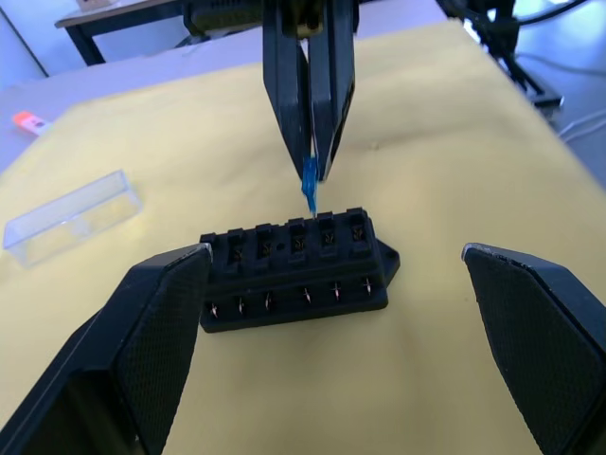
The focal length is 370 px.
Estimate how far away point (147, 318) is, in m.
0.064
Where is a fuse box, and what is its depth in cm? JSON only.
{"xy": [295, 267], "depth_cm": 16.3}
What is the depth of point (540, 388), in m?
0.070
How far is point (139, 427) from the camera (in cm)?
6.2
